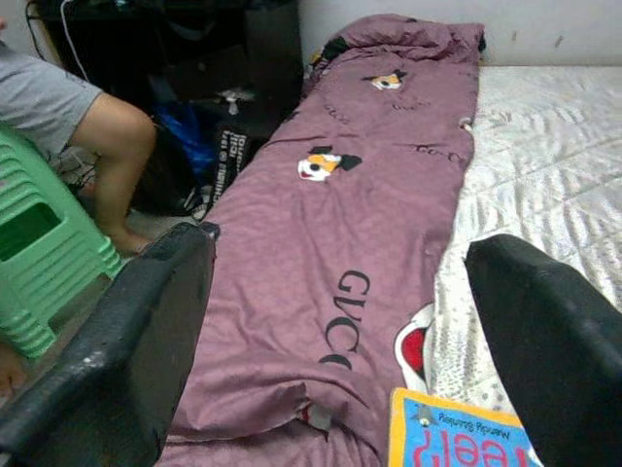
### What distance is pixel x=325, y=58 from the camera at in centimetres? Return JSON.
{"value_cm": 130.9}

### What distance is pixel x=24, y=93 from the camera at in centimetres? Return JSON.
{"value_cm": 83.8}

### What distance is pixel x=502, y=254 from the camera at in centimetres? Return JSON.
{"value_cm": 8.6}

